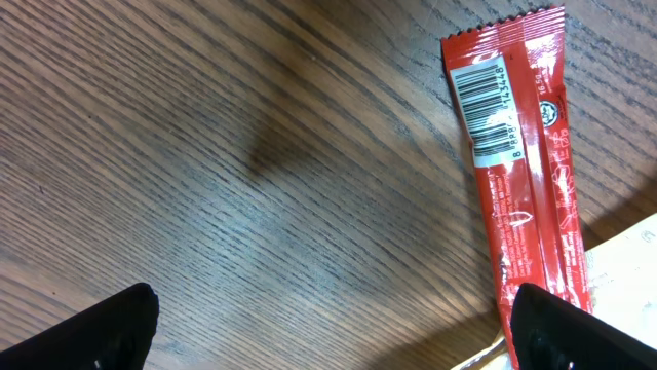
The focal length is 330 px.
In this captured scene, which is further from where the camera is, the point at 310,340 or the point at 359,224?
the point at 310,340

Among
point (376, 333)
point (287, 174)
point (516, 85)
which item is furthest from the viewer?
point (376, 333)

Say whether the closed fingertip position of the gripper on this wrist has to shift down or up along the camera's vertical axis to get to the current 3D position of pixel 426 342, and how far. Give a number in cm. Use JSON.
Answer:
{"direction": "down", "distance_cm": 3.8}

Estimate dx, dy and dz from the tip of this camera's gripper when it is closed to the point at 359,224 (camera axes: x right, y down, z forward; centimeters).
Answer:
(1.3, -1.8, 3.7)

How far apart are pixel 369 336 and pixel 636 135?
128mm

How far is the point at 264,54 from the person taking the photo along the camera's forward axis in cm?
11.1

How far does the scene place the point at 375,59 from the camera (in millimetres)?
109

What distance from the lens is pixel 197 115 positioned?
12.1 centimetres

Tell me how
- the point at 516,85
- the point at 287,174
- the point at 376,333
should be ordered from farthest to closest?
the point at 376,333
the point at 287,174
the point at 516,85

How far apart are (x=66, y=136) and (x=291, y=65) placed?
0.093m

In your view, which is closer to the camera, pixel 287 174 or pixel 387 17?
pixel 387 17

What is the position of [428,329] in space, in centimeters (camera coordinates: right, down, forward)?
(4.4, 6.4, 14.9)

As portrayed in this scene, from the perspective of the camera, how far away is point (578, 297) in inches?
4.83

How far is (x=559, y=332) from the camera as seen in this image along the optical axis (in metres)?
0.070

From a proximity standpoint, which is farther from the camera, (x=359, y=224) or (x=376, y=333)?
(x=376, y=333)

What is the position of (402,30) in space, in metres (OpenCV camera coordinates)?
(0.023, -0.049, 0.105)

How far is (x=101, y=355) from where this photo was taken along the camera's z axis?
0.074 metres

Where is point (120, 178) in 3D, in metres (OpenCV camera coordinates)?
(-0.084, -0.003, 0.133)

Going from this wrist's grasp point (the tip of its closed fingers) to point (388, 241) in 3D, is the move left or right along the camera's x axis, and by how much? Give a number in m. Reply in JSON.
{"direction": "right", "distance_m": 0.024}

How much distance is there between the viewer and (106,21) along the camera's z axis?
0.365ft

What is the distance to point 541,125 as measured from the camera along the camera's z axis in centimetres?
10.6

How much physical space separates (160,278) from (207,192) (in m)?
0.052

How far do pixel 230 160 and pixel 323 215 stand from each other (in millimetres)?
41

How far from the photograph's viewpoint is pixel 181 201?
0.135 meters

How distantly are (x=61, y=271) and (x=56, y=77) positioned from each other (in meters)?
0.091

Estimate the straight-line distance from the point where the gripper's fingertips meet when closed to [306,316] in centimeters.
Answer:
6.3

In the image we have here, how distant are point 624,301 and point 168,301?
19.3 cm
